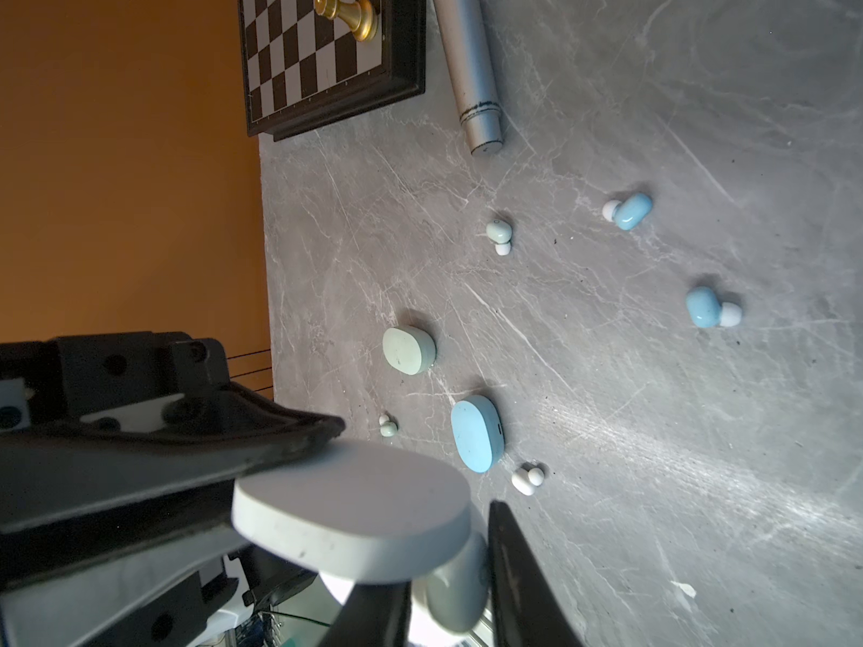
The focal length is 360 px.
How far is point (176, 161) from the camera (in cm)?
55.5
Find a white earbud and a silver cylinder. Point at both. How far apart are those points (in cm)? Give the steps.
White earbud: at (457, 588), depth ≈ 8.0 cm
Silver cylinder: at (473, 78), depth ≈ 26.1 cm
Offset in the image plane ≈ 21.5 cm
Depth offset = 26.1 − 8.0 = 18.1 cm
Total distance = √(offset in the image plane² + depth offset²) = √(21.5² + 18.1²) = 28.1 cm
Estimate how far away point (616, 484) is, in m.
0.255
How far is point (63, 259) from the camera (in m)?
0.486
